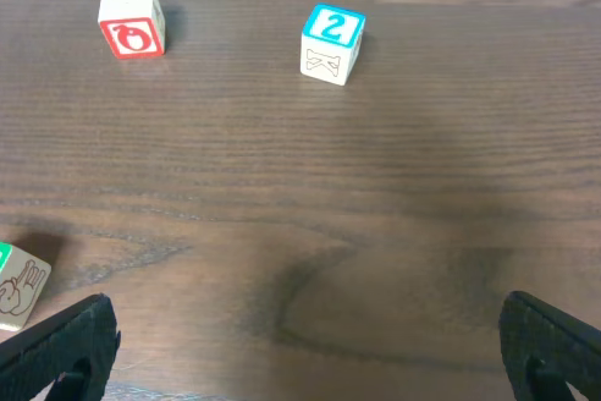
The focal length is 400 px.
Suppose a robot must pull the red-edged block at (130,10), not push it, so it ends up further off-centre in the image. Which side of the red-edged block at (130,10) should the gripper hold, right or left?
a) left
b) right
a)
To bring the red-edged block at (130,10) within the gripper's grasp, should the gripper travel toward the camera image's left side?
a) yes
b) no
a)
